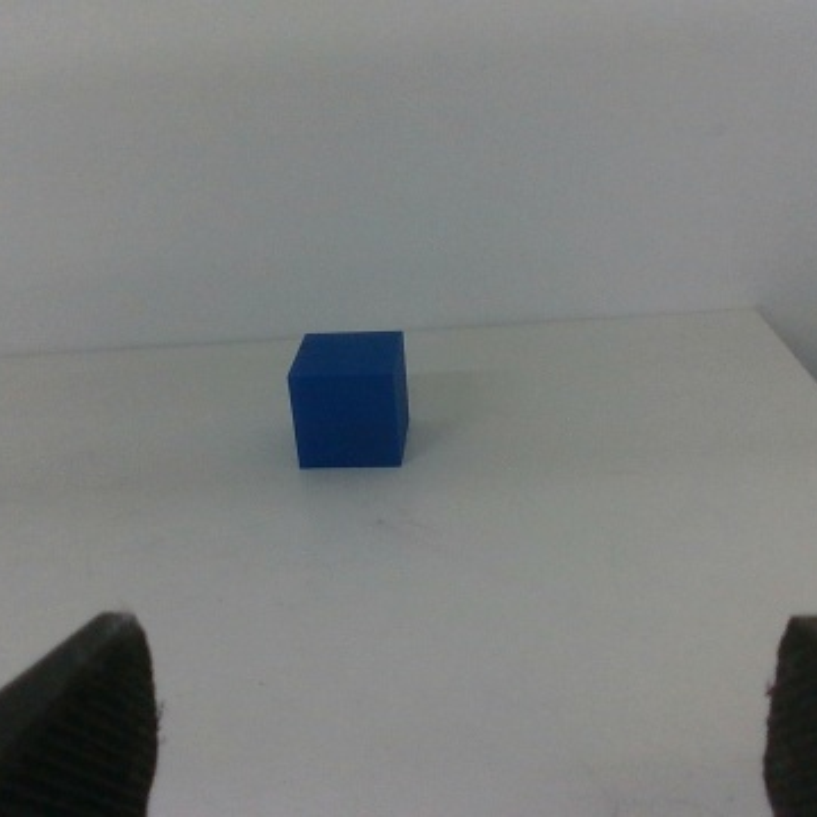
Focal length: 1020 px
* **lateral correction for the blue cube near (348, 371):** left
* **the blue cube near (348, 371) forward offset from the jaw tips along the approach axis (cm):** 35
